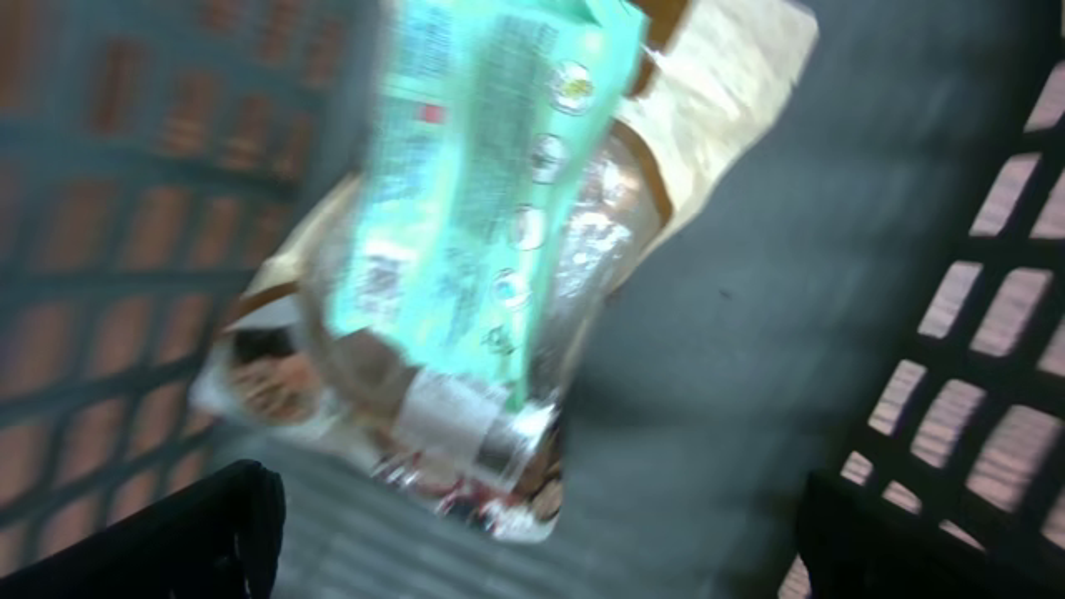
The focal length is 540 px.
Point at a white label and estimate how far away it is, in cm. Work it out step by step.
Location: (453, 406)
Endpoints: (406, 394), (488, 430)
Size in the image = √((488 - 406)² + (430 - 394)²) = 90 px
True size ≈ 3.3 cm
Distance from the camera = focal length × true size / size in the image = 540 × 3.3 / 90 = 19.8 cm
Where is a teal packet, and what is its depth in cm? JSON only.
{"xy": [508, 69], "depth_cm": 14.4}
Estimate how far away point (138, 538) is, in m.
0.065
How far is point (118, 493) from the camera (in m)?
0.192
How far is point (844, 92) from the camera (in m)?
0.195
